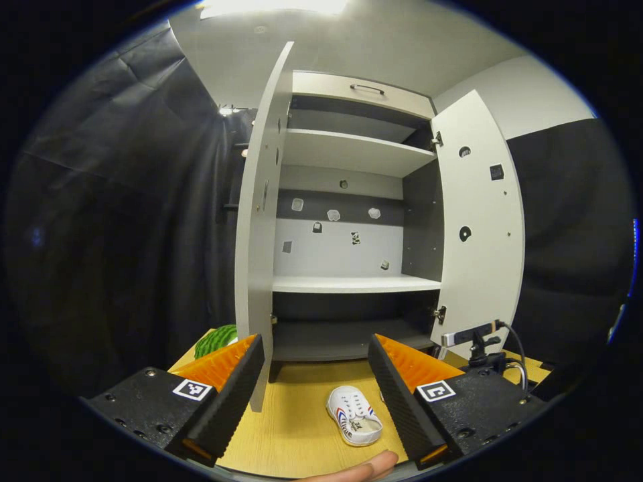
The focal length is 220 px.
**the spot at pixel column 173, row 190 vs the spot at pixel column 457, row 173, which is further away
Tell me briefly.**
Farther: the spot at pixel column 173, row 190

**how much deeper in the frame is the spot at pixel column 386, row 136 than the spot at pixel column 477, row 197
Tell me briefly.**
Around 33.6 cm, I think.

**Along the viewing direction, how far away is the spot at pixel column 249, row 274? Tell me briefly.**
About 21.1 cm from the camera.

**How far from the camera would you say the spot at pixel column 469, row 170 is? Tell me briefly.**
About 40.7 cm.

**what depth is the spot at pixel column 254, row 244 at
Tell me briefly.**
It's about 23.5 cm away.

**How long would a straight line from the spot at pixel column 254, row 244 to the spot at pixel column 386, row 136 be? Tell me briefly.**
roughly 75.7 cm

